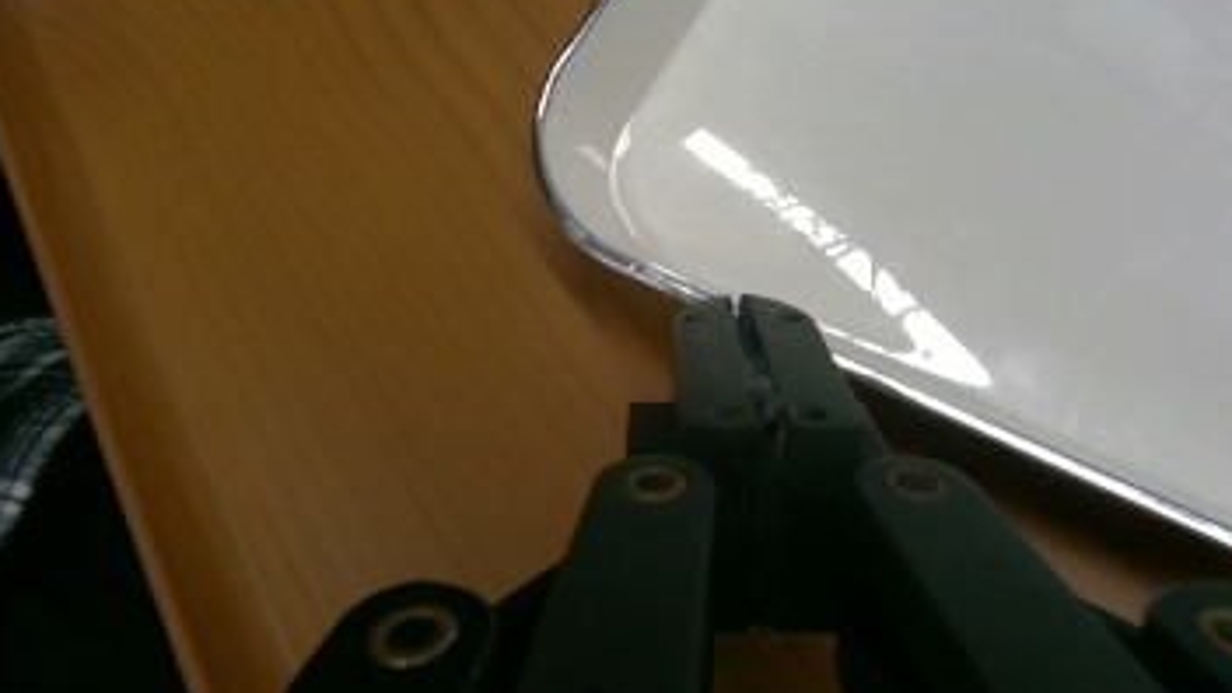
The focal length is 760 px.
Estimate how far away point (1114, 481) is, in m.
0.105
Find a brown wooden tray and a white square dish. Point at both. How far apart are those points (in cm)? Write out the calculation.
Brown wooden tray: at (281, 250), depth ≈ 15.5 cm
White square dish: at (1069, 162), depth ≈ 12.4 cm
Offset in the image plane ≈ 14.5 cm
Depth offset = 15.5 - 12.4 = 3.1 cm
Total distance = √(offset in the image plane² + depth offset²) = √(14.5² + 3.1²) = 14.8 cm
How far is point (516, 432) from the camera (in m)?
0.129
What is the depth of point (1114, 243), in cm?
11.8
